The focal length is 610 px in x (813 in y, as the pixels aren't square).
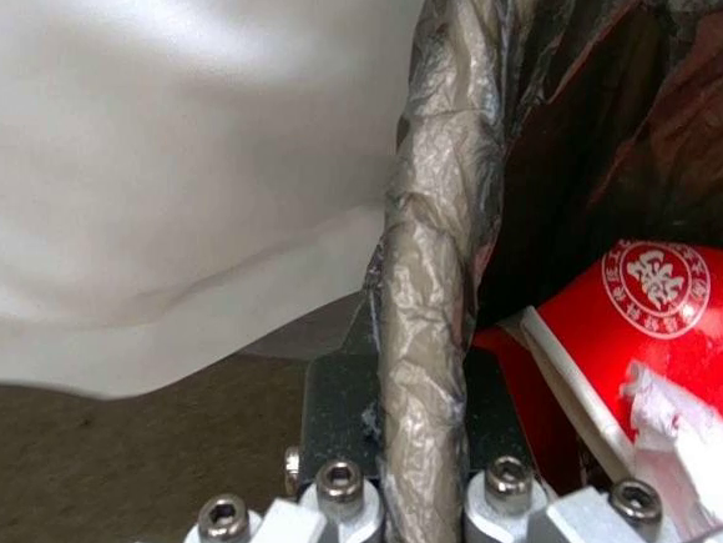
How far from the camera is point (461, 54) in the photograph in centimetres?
11.3

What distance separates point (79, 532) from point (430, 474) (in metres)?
0.430

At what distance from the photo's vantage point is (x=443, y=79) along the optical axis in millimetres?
113

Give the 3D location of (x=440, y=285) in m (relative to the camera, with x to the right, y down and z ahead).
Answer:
(0.014, 0.002, 0.108)

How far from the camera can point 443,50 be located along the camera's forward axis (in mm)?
113

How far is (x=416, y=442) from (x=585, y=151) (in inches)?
5.05

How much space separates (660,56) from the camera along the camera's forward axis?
0.585ft

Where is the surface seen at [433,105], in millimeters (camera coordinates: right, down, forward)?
(13, -23, 112)

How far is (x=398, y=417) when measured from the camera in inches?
4.02

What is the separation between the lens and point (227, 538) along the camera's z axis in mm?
95

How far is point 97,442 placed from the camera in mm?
480

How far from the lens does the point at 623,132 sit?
0.196 m

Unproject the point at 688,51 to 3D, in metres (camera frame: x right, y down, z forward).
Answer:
(0.094, -0.047, 0.178)

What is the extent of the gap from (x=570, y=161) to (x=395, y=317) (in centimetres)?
11.7

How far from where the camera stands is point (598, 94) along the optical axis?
18.4cm

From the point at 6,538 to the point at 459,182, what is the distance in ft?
1.533
